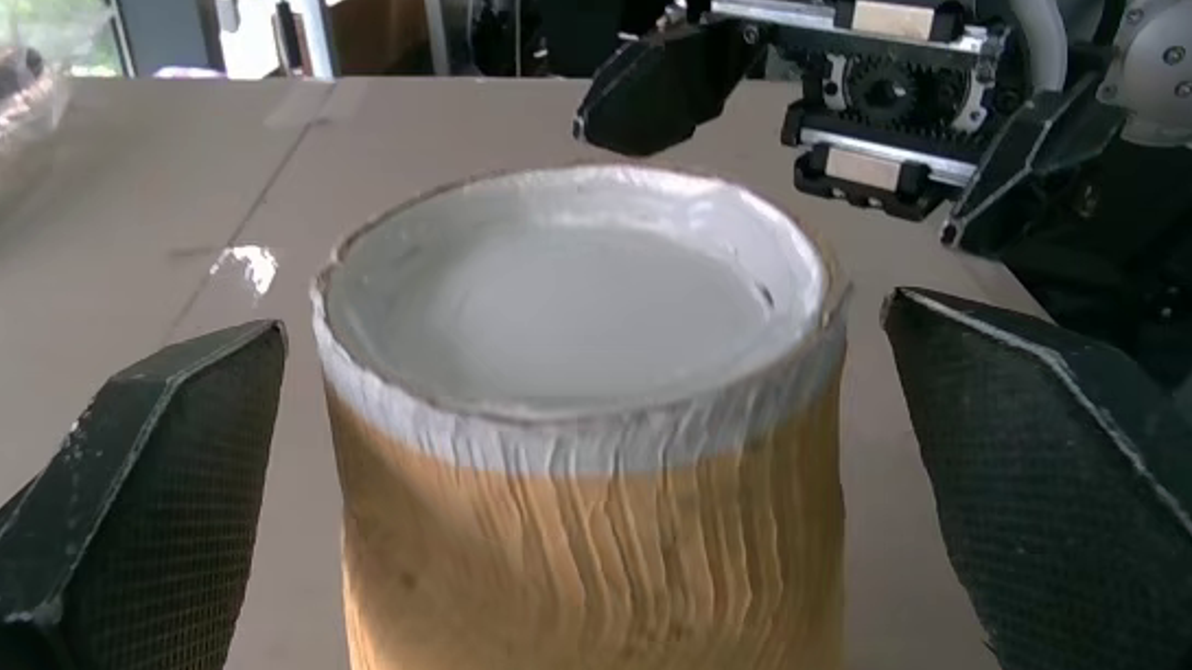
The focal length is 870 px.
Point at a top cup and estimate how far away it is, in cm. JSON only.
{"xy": [585, 491], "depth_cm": 7.5}
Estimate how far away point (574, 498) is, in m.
0.08
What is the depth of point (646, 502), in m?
0.08
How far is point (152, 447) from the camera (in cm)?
6.7
